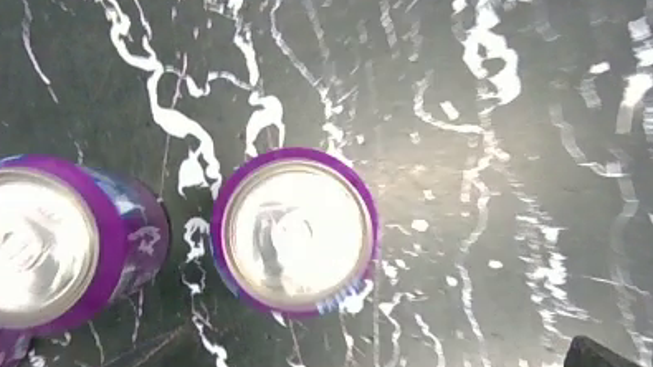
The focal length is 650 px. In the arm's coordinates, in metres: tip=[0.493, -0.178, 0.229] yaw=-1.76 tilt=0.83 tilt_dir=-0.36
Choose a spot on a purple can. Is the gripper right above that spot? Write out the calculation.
Purple can: pixel (47, 238)
Going straight down, the gripper lands at: (337, 299)
Gap right in the picture ≈ -0.100 m
Gap up in the picture ≈ 0.023 m
Picture right, in the arm's axes = (cos(yaw), sin(yaw)) = (cos(-1.76), sin(-1.76)) = (-0.188, -0.982)
Picture up, in the arm's axes = (-sin(yaw), cos(yaw)) = (0.982, -0.188)
Move = gap right · picture right + gap up · picture up = -0.100 · (-0.188, -0.982) + 0.023 · (0.982, -0.188) = (0.041, 0.094) m
Target = tip + move = (0.493, -0.178) + (0.041, 0.094) = (0.534, -0.084) m
Length of the move = √(0.041² + 0.094²) = 0.103 m
Lined up (within 0.02 m)? 0.103 ≥ 0.02, so no
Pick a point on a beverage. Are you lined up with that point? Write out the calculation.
Beverage: pixel (293, 219)
Going straight down, the gripper lands at: (337, 299)
Gap right in the picture ≈ -0.016 m
Gap up in the picture ≈ 0.030 m
Picture right, in the arm's axes = (cos(yaw), sin(yaw)) = (cos(-1.76), sin(-1.76)) = (-0.188, -0.982)
Picture up, in the arm's axes = (-sin(yaw), cos(yaw)) = (0.982, -0.188)
Move = gap right · picture right + gap up · picture up = -0.016 · (-0.188, -0.982) + 0.030 · (0.982, -0.188) = (0.032, 0.010) m
Target = tip + move = (0.493, -0.178) + (0.032, 0.010) = (0.525, -0.168) m
Length of the move = √(0.032² + 0.010²) = 0.034 m
Lined up (within 0.02 m)? 0.034 ≥ 0.02, so no
